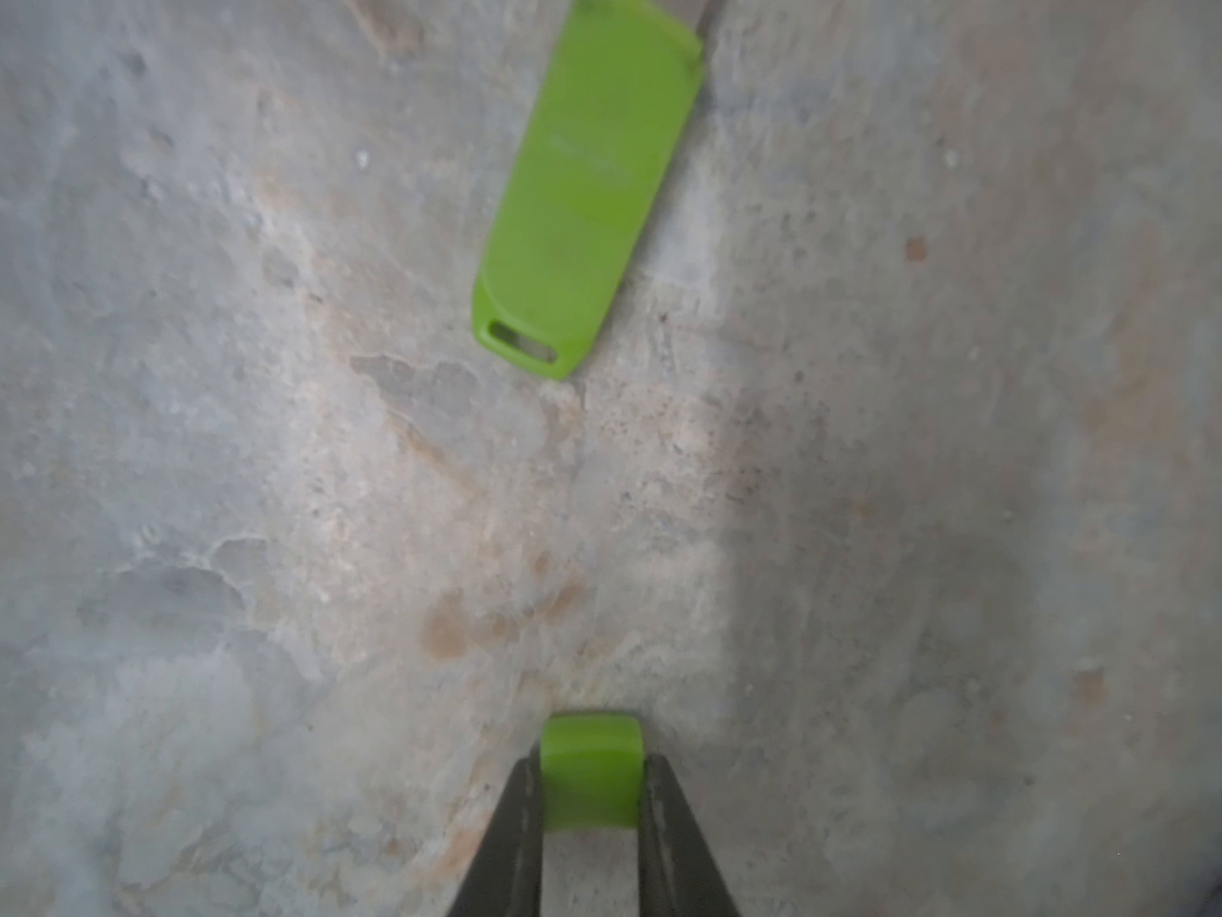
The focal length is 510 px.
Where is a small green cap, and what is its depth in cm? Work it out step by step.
Location: (592, 750)
Endpoints: (540, 772), (643, 769)
Size in the image = √((643 - 540)² + (772 - 769)²) = 103 px
Real size ≈ 1.7 cm
Distance = focal length × real size / size in the image = 510 × 1.7 / 103 = 8.4 cm
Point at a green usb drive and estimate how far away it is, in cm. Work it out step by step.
Location: (588, 181)
Endpoints: (518, 152), (653, 202)
Size in the image = √((653 - 518)² + (202 - 152)²) = 144 px
Real size ≈ 1.9 cm
Distance = focal length × real size / size in the image = 510 × 1.9 / 144 = 6.7 cm
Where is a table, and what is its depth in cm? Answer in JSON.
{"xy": [195, 475], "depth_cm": 8.3}
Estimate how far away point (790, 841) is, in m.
0.10
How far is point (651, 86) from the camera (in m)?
0.07
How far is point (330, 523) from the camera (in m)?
0.09
